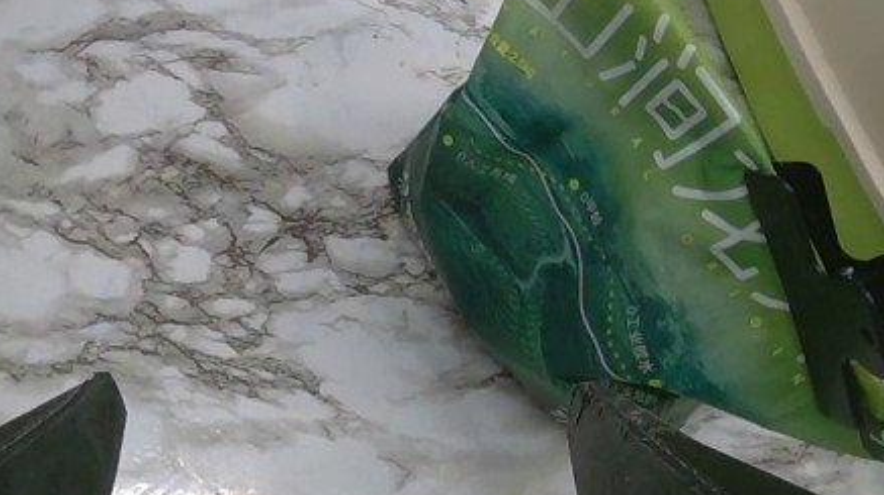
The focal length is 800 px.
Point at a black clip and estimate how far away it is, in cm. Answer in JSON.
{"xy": [858, 310], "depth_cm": 24.2}
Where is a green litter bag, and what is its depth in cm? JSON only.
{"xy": [569, 190], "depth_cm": 31.7}
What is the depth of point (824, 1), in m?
0.41
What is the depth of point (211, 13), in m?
0.47
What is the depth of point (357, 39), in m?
0.48
